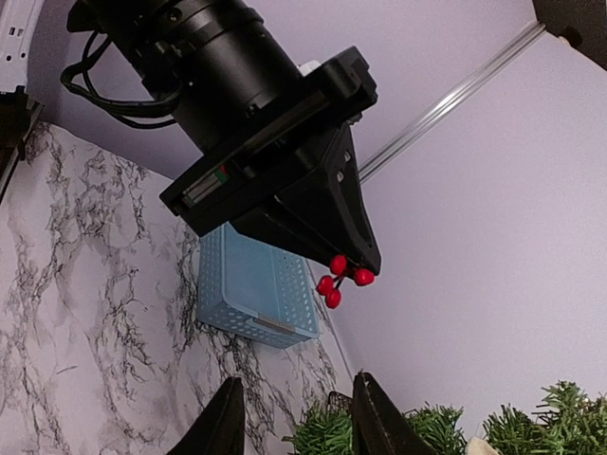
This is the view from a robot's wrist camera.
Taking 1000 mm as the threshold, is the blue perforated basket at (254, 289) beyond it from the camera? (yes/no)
No
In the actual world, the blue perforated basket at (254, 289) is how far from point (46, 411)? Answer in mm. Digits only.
445
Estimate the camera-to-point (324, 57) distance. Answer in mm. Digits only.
595
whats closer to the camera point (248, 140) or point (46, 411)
point (248, 140)
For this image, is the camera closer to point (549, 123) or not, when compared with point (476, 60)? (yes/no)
Yes
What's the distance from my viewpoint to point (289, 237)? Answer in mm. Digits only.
140
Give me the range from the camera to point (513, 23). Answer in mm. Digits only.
605
